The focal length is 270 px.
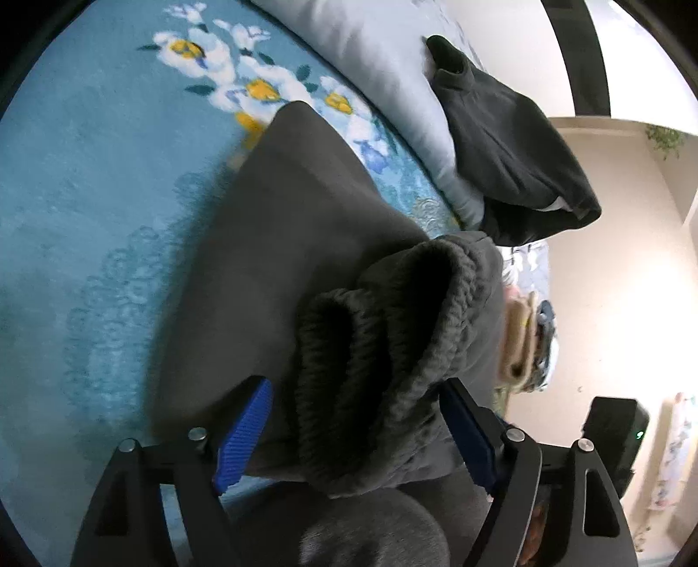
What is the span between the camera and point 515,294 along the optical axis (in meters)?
0.53

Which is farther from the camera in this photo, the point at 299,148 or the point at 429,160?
the point at 429,160

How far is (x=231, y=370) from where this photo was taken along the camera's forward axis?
0.326 ft

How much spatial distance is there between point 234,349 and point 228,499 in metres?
0.09

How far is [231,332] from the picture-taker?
0.10 meters

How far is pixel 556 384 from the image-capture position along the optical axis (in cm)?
142.5

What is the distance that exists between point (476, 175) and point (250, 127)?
0.26 metres

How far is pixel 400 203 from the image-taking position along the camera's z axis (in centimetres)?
24.3

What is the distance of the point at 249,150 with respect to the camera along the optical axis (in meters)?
0.13

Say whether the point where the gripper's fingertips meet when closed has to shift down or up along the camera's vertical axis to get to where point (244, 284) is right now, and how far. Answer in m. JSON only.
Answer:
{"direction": "up", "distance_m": 0.043}

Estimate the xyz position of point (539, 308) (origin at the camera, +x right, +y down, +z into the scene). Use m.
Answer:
(0.419, 0.007, 0.498)

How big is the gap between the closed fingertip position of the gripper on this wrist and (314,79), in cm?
21.6

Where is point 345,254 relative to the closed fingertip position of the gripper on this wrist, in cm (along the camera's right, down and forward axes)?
(-0.3, -6.0, 0.0)

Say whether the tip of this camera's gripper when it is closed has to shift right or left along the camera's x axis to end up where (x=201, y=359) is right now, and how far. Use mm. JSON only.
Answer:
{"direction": "left", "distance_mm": 60}

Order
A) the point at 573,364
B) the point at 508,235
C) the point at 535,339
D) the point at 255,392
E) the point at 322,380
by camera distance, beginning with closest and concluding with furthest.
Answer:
the point at 255,392
the point at 322,380
the point at 508,235
the point at 535,339
the point at 573,364

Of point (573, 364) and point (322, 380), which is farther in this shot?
point (573, 364)

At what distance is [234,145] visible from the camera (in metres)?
0.12

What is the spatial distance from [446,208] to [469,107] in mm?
151

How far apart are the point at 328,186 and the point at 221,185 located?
0.06 metres

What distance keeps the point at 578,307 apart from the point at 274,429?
2050 mm

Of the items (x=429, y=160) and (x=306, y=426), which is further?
(x=429, y=160)

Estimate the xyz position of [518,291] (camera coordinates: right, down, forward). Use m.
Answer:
(0.381, -0.032, 0.534)

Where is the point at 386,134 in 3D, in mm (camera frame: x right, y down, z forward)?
(34, -167, 224)

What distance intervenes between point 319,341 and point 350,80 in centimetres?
22.6

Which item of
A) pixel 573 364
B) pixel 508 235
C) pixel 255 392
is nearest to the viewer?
pixel 255 392

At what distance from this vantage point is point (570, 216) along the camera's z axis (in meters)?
0.28

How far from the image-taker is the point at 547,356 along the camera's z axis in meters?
0.46
